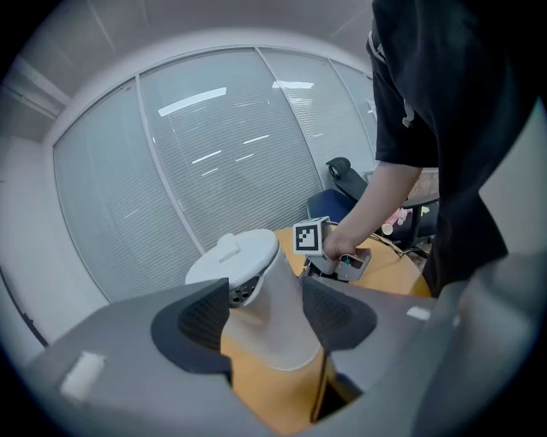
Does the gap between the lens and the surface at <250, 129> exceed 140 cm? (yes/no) No
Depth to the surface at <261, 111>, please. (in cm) Roughly 82.5 cm
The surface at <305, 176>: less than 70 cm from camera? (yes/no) No
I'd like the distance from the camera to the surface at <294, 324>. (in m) Roughly 0.143 m
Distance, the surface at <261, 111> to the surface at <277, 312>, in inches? Roughly 45.9 in
